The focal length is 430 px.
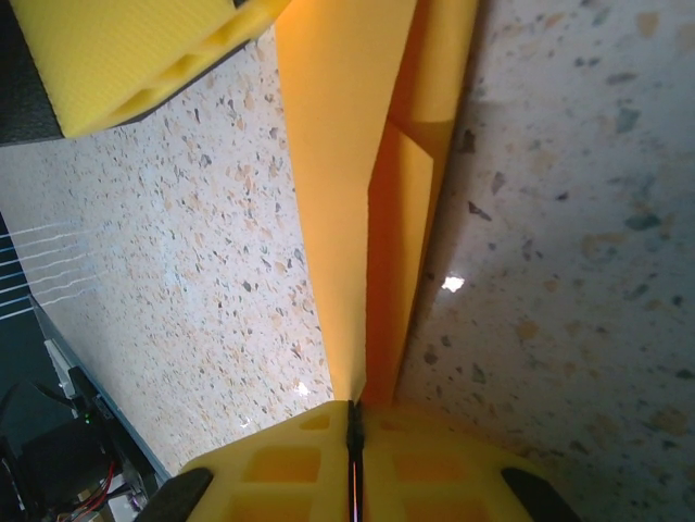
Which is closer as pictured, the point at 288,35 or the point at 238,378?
the point at 288,35

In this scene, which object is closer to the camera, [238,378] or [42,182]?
[238,378]

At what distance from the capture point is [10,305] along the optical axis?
58.6cm

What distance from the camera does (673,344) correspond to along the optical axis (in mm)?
51

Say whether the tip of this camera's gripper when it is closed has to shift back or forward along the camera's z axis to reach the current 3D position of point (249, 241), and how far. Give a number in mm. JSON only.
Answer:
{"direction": "forward", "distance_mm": 22}

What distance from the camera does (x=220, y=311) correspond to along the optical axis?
142 mm

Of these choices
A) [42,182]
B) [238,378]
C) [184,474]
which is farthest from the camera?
[42,182]

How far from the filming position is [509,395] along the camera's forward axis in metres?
0.070

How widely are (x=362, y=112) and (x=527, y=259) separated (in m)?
0.033

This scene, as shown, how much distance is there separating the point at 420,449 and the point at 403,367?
0.019 meters

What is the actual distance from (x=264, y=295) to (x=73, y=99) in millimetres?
64

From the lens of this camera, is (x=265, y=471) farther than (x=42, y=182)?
No

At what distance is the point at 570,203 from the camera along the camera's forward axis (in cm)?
5.4

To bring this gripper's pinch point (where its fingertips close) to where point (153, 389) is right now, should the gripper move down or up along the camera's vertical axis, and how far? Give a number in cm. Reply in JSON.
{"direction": "down", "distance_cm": 3.8}

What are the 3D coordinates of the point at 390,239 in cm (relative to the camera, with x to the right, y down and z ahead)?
(0.7, -0.4, 7.2)

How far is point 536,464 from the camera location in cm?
7.1

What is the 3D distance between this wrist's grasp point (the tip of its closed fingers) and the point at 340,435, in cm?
2.0

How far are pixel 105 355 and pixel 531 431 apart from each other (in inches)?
13.08

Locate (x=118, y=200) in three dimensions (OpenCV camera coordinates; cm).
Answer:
(-9.9, -2.8, 18.2)

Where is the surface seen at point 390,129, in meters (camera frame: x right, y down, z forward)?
(0.006, -0.021, 0.064)

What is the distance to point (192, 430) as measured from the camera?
0.214 metres

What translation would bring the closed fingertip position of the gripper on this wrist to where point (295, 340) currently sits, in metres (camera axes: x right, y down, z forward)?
(-0.016, -0.014, 0.021)

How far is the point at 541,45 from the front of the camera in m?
0.051

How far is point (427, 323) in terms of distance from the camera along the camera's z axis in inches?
3.08

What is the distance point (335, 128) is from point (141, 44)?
0.032 metres

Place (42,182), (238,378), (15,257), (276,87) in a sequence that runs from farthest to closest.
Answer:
(15,257)
(42,182)
(238,378)
(276,87)

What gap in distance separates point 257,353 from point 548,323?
3.68 inches
